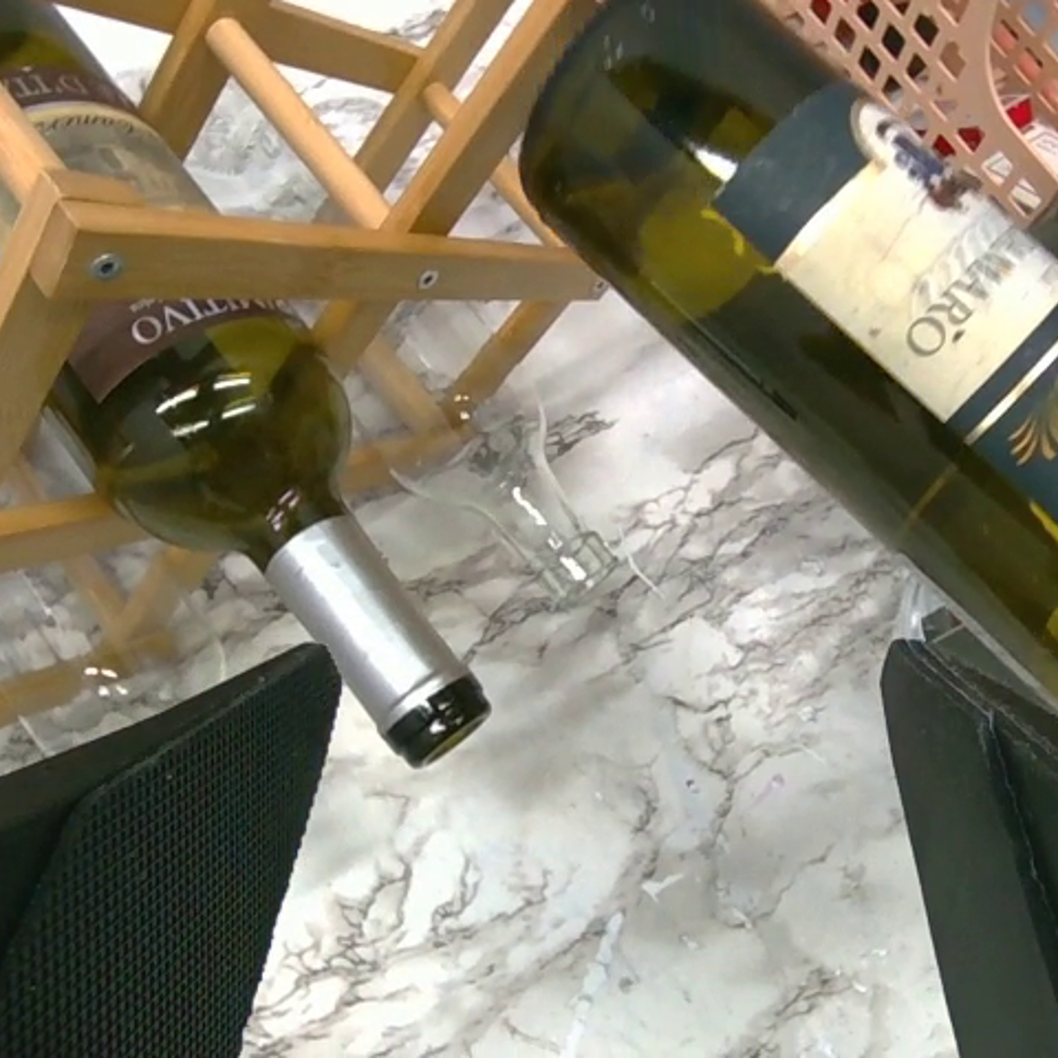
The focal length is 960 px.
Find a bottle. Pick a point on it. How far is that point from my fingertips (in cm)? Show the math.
Where the fingertips would meet: at (608, 661), depth ≈ 14.9 cm
Bottle: at (836, 276), depth ≈ 20.2 cm
Forward = object depth - fingertip depth = 20.2 - 14.9 = 5.3 cm
Right of the fingertips ≈ 4.6 cm
Down from the fingertips ≈ -7.5 cm
Straight-line distance = √(forward² + right² + down²) = √(5.3² + 4.6² + (-7.5)²) = 10.3 cm
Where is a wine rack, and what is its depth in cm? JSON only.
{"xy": [98, 247], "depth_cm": 19.8}
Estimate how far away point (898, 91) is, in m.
0.49
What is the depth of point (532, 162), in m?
0.23
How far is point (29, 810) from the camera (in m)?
0.08
